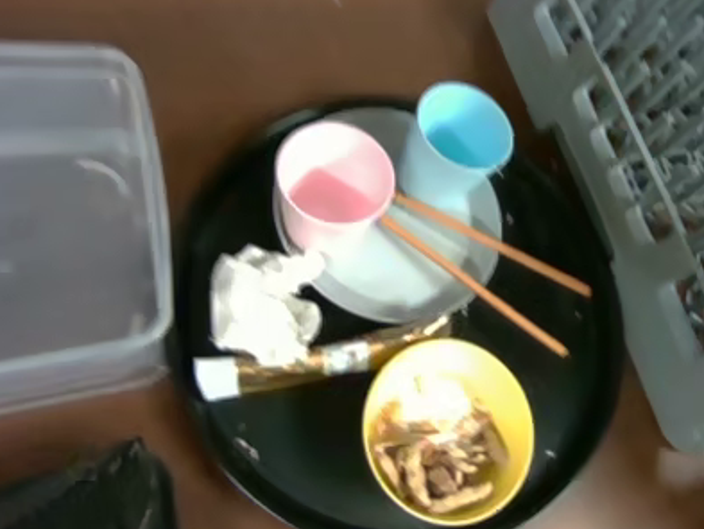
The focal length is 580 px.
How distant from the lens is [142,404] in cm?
39.9

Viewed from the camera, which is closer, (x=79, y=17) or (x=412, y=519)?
(x=412, y=519)

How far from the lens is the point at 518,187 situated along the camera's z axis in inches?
20.57

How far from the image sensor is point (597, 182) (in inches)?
19.42

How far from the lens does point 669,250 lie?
431 mm

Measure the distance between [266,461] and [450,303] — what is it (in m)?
0.17

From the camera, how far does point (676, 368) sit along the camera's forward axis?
43.9 cm

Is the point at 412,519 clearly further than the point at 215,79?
No

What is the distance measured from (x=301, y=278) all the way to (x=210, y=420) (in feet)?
0.37

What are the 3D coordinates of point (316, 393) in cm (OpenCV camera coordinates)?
(-2.3, 9.1, 41.9)

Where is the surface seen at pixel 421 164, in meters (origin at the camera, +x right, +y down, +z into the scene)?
(0.053, -0.075, 0.431)

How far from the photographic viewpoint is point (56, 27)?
1.603ft

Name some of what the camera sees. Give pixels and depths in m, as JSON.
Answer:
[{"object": "bowl", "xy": [448, 429], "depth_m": 0.412}]

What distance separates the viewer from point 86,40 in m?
0.49

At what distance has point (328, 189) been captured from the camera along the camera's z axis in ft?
1.35

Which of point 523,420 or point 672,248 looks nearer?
point 523,420

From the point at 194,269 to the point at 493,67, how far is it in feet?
1.17

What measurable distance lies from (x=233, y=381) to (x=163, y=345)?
5.5 centimetres
